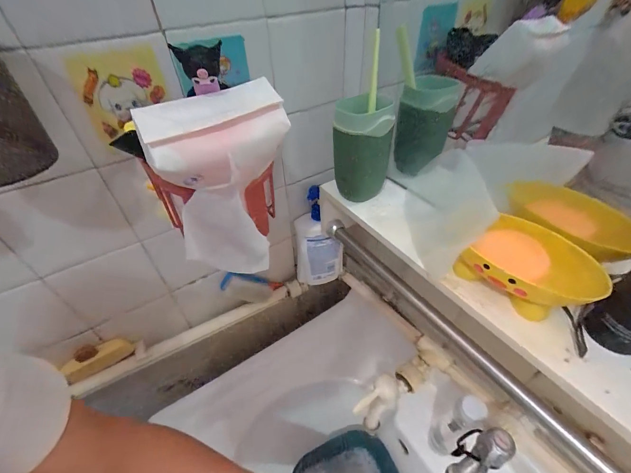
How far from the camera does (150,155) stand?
0.21 meters

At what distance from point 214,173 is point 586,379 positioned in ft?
1.05

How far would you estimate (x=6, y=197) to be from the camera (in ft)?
0.94

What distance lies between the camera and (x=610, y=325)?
23.3cm

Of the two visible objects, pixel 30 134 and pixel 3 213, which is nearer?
pixel 30 134

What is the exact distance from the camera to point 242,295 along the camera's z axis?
1.727 feet

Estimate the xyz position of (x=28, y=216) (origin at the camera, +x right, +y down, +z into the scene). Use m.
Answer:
(-0.292, -0.020, 0.306)

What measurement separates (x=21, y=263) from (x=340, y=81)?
0.69m

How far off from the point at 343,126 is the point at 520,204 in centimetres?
21.6

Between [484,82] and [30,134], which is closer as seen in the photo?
[30,134]

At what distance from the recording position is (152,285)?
43.2 centimetres

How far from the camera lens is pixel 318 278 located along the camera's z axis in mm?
576

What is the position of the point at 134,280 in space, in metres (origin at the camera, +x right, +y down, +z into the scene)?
(-0.248, 0.060, 0.411)

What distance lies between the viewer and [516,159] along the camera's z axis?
0.33 m

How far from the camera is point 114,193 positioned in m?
0.34

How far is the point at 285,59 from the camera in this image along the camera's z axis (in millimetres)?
576

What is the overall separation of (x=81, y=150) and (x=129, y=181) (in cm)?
4.9

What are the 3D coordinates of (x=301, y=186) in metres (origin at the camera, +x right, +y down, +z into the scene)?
(-0.022, -0.083, 0.496)

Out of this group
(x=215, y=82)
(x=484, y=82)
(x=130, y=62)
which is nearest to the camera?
(x=215, y=82)

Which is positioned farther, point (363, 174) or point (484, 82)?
point (484, 82)

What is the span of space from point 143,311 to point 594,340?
0.52m

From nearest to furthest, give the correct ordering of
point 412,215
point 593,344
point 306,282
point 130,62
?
point 593,344 → point 130,62 → point 412,215 → point 306,282

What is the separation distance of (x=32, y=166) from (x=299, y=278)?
41.6 centimetres
